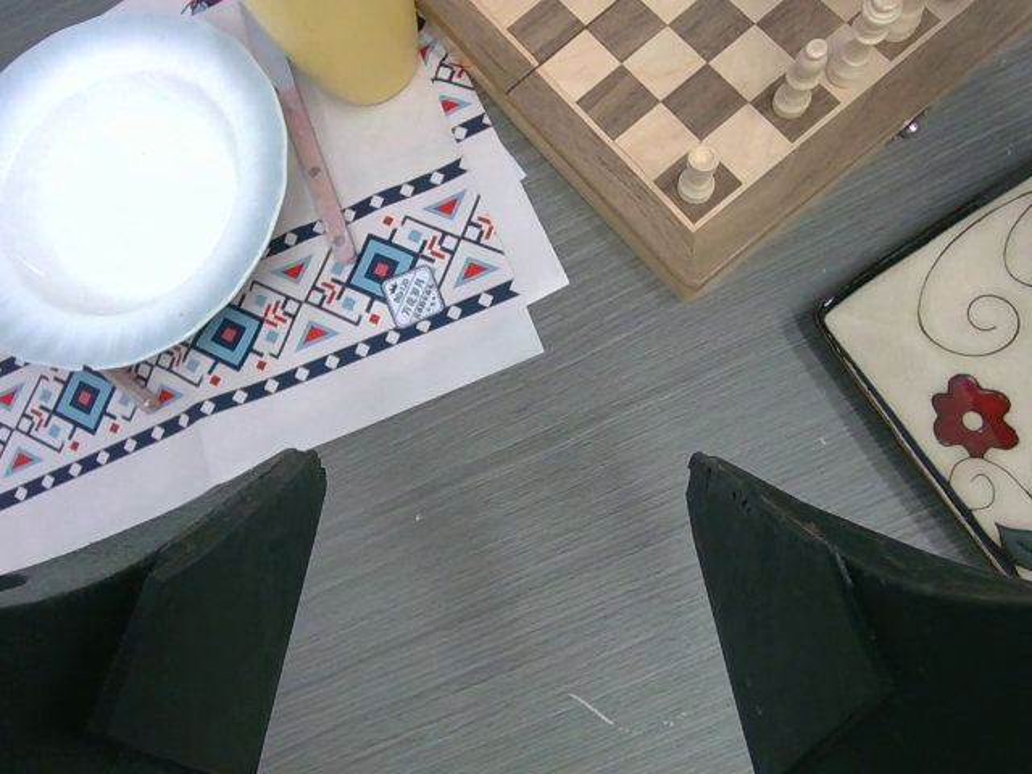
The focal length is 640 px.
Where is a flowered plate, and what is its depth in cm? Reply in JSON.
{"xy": [926, 329], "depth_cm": 29.1}
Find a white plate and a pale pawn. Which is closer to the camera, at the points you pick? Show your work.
White plate: at (145, 133), depth ≈ 36.9 cm
Pale pawn: at (794, 95), depth ≈ 29.4 cm
Comparison: 29.4 < 36.9
Closer: pale pawn
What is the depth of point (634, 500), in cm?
31.1
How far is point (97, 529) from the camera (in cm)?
35.0
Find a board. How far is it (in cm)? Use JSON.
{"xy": [615, 84], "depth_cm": 31.9}
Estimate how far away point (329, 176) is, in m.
0.362
